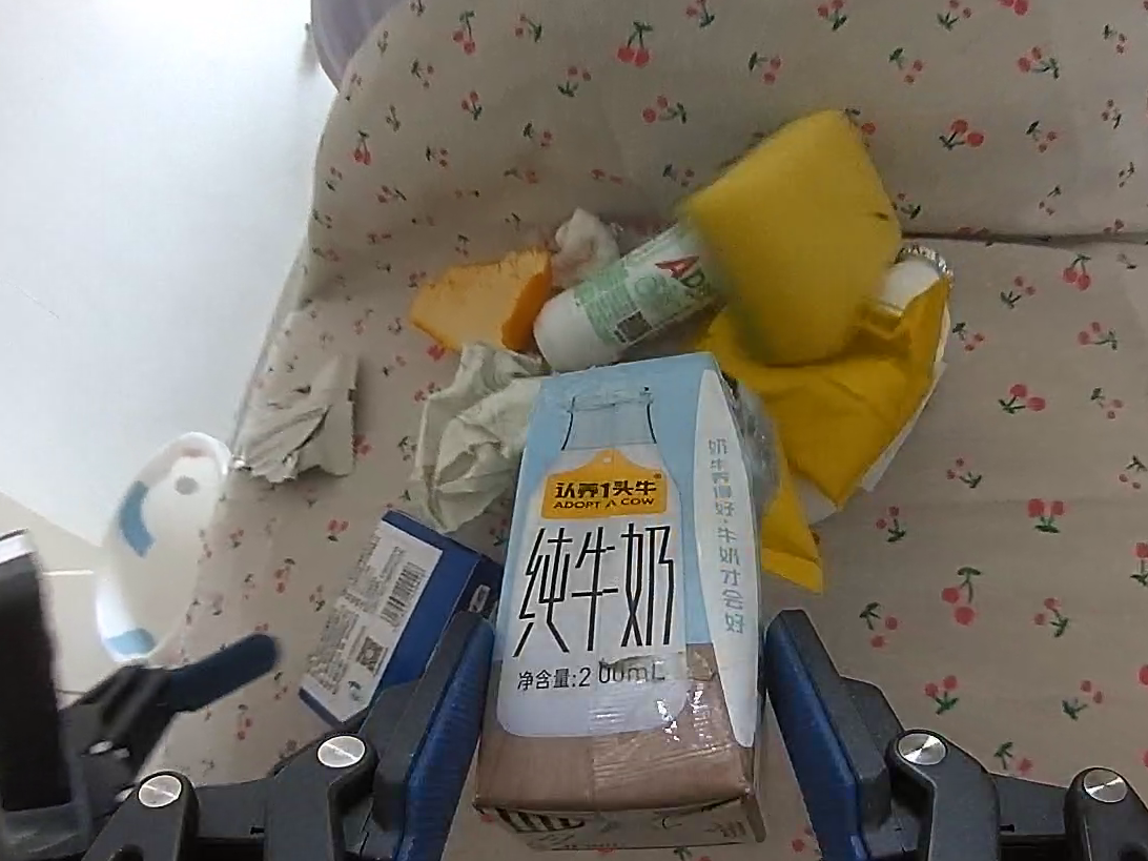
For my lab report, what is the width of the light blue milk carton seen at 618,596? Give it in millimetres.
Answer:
~49 millimetres
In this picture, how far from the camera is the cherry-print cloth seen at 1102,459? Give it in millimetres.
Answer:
~185 millimetres
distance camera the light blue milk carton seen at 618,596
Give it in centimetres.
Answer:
~11.5 centimetres
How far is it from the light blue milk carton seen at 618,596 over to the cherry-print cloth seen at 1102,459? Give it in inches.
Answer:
~7.3 inches
